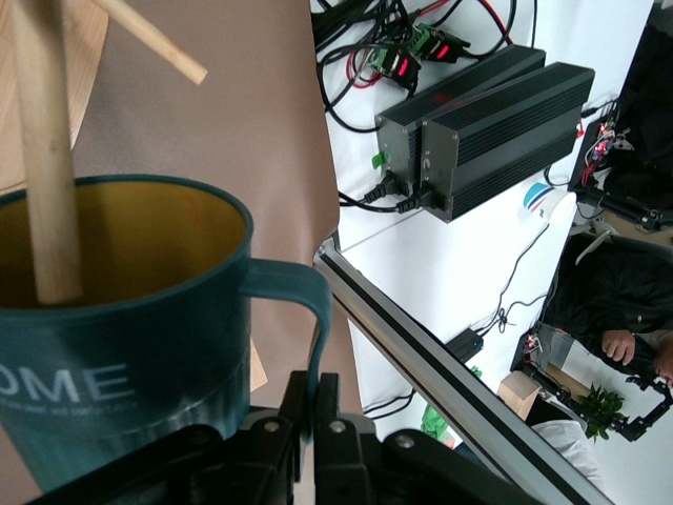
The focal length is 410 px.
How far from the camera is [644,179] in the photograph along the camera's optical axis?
123.7cm

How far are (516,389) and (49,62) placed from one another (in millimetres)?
1518

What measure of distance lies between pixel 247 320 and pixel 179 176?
296 millimetres

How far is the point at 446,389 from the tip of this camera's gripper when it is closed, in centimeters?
25.8

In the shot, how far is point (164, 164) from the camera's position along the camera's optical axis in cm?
37.6

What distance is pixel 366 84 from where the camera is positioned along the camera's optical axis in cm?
46.6

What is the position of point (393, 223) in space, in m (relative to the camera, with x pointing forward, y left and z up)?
(0.628, -0.083, 0.051)

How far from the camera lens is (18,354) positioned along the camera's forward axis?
0.10 metres

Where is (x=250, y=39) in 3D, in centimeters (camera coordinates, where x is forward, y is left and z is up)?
(36.2, 8.0, 19.5)

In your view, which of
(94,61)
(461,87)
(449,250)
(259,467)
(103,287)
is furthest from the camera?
(449,250)

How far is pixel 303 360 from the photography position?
2.157 feet

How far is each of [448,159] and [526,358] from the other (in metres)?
1.15

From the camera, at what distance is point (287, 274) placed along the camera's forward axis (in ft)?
0.43

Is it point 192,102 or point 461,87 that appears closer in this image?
point 192,102

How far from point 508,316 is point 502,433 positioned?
0.83 m

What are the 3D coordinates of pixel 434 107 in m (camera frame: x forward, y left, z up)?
(0.475, -0.111, 0.174)

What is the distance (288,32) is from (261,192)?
15.8cm

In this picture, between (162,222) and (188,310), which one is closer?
(188,310)

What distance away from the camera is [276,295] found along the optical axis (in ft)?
0.42

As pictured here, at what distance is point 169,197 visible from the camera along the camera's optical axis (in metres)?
0.16

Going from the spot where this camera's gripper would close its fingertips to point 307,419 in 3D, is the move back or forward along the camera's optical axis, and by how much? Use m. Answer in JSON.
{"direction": "back", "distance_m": 0.022}

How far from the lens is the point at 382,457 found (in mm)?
112

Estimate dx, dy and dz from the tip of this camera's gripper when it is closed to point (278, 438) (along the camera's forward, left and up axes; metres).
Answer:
(-0.050, 0.007, 0.011)

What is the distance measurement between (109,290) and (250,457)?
4.00 inches

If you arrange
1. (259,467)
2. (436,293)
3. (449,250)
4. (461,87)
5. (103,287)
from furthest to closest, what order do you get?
(436,293), (449,250), (461,87), (103,287), (259,467)

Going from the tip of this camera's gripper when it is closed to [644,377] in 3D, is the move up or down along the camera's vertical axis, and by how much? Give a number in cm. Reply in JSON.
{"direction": "down", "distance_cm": 35.1}

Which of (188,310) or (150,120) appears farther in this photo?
(150,120)
